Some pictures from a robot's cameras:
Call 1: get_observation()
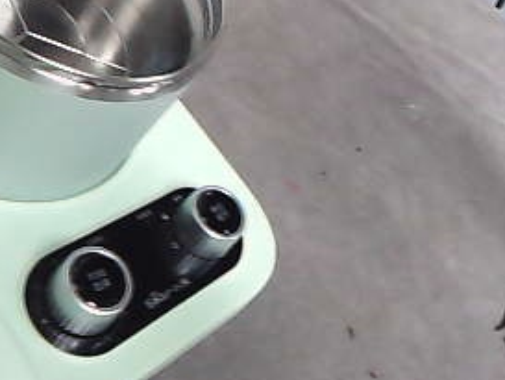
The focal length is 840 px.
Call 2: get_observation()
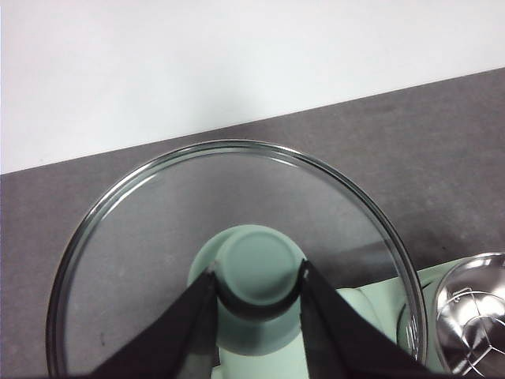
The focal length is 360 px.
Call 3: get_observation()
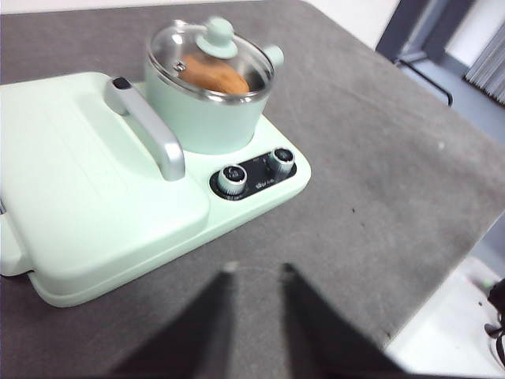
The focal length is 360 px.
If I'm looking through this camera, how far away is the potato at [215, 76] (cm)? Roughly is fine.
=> Approximately 43 centimetres.
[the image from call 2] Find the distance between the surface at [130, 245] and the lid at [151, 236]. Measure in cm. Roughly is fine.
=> Approximately 3 centimetres.
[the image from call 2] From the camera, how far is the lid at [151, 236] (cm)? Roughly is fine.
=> Approximately 46 centimetres.
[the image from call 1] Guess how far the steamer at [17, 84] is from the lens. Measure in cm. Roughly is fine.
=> Approximately 32 centimetres.
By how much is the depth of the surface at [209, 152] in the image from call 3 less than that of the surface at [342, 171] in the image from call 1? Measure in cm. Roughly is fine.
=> 17 centimetres.
